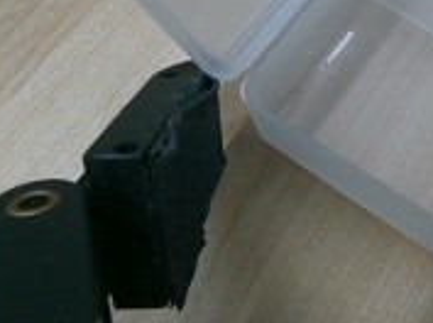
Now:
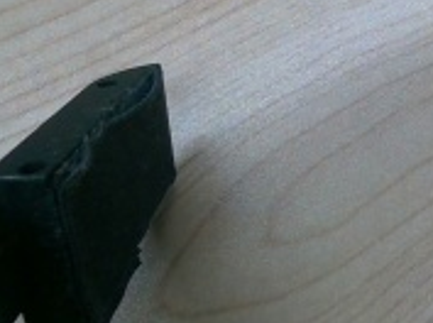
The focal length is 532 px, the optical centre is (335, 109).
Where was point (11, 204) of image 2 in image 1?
on the gripper
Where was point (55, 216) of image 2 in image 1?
on the gripper
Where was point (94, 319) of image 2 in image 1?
on the gripper
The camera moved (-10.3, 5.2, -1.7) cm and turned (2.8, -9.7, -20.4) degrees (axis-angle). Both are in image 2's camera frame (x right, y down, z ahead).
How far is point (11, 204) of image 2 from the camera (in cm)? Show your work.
In image 1: it moves with the camera, so can't triangulate
Depth ≈ 6.0 cm
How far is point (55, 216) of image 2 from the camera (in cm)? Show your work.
In image 1: it moves with the camera, so can't triangulate
Depth ≈ 6.1 cm
